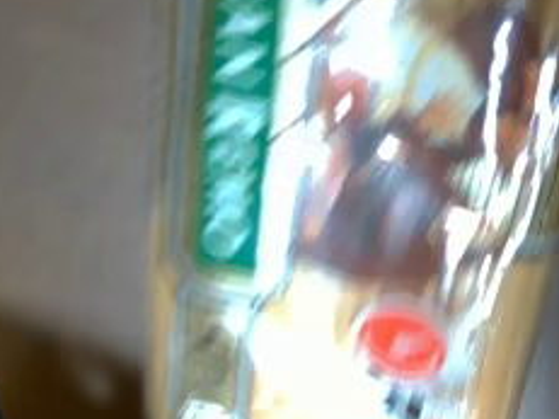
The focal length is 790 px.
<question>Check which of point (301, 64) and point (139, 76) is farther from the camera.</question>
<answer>point (139, 76)</answer>
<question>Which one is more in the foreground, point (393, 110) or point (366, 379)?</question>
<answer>point (393, 110)</answer>
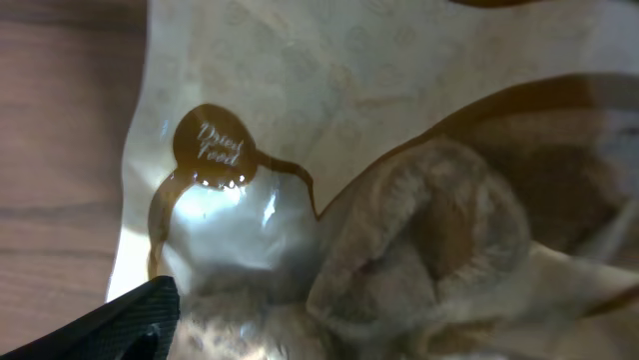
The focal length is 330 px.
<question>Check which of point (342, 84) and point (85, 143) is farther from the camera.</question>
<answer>point (85, 143)</answer>
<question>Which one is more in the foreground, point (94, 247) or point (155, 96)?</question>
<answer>point (155, 96)</answer>
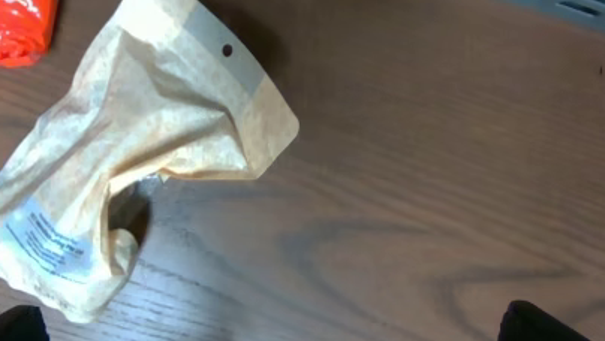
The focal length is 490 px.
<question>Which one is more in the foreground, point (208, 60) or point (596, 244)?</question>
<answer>point (208, 60)</answer>
